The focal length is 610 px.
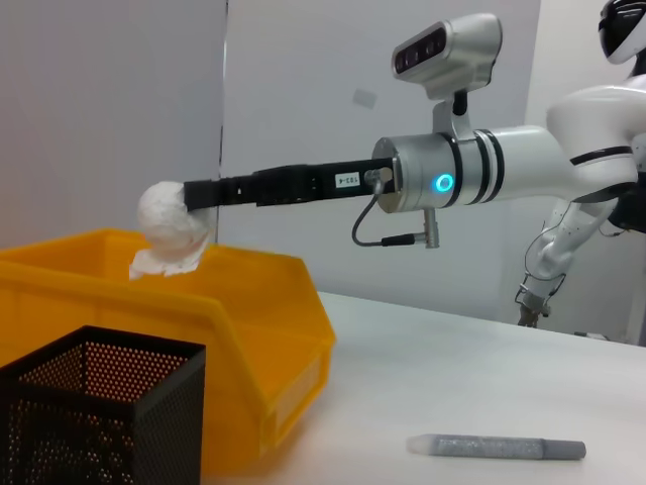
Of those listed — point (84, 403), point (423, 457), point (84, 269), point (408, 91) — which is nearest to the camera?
point (84, 403)

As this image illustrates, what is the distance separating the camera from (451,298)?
827 millimetres

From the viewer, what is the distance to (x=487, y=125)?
2.569 feet

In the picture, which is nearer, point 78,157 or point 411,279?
point 78,157

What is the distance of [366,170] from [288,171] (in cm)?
5.7

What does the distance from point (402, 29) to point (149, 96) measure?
0.329 meters

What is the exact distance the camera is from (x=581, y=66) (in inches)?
91.09

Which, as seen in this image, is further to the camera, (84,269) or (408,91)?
(408,91)

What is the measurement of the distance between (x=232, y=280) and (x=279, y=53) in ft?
1.454

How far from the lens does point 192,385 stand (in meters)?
0.306

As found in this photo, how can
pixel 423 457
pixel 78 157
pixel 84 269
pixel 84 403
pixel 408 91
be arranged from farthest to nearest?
pixel 408 91 > pixel 78 157 > pixel 84 269 > pixel 423 457 > pixel 84 403

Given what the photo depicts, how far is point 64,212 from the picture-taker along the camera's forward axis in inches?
23.08

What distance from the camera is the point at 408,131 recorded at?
810 mm

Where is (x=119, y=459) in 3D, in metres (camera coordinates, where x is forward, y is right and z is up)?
(0.260, -0.082, -0.090)

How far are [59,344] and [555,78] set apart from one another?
93.81 inches

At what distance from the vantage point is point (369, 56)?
806mm

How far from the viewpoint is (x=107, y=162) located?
641mm

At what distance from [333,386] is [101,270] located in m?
0.224

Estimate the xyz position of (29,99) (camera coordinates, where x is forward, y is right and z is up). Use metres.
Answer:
(0.529, -0.244, 0.124)

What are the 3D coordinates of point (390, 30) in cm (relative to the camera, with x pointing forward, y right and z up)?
(79.4, 9.5, 27.5)

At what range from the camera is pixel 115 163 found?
2.147 feet

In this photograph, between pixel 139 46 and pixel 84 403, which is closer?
pixel 84 403

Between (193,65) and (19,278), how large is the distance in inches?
17.91
